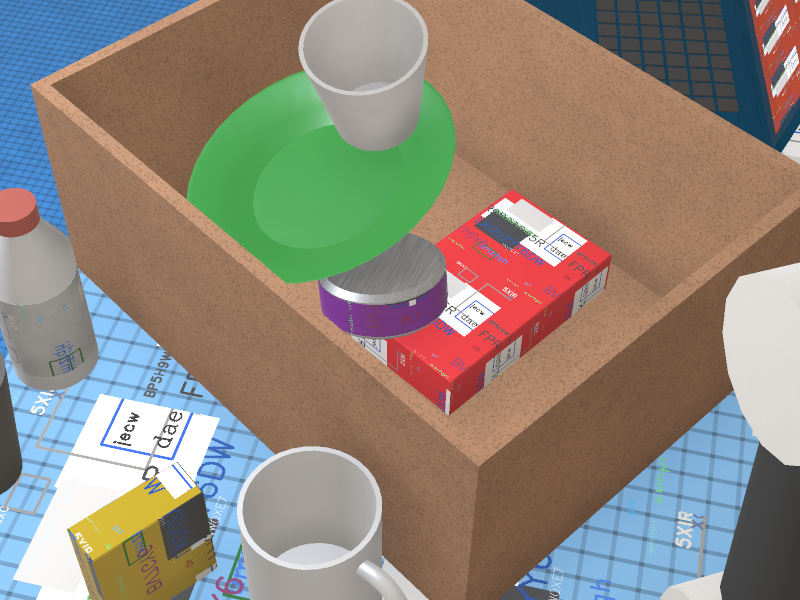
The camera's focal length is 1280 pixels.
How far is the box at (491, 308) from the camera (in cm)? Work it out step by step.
Physical size ≈ 10.1 cm
Endpoints: (438, 242), (526, 351)
Size in pixels = √((526 − 438)² + (351 − 242)²) = 140 px
Depth = focal length × physical size ÷ size in pixels = 1280 × 10.1 ÷ 140 = 92.3 cm
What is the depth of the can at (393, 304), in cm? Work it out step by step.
Physical size ≈ 5.6 cm
Endpoints: (370, 260), (409, 334)
Size in pixels = √((409 − 370)² + (334 − 260)²) = 84 px
Depth = focal length × physical size ÷ size in pixels = 1280 × 5.6 ÷ 84 = 85.3 cm
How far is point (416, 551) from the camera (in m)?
0.74
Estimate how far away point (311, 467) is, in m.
0.73
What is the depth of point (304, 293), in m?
0.93
